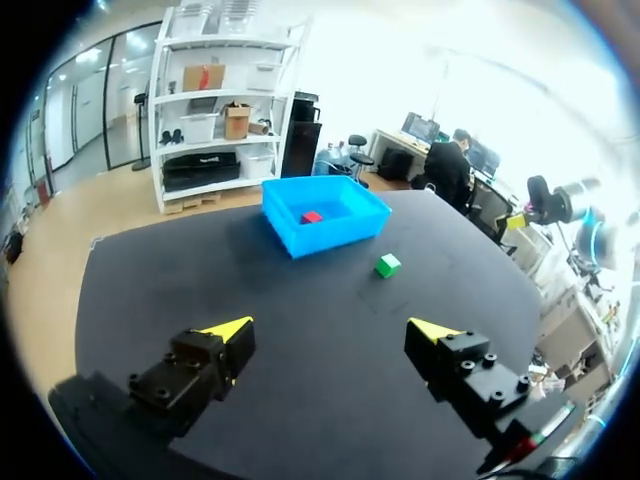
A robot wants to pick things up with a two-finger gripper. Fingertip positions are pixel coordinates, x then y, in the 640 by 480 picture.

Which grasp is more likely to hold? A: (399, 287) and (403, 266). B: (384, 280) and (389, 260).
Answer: B

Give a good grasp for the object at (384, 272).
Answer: [[371, 260], [400, 279]]

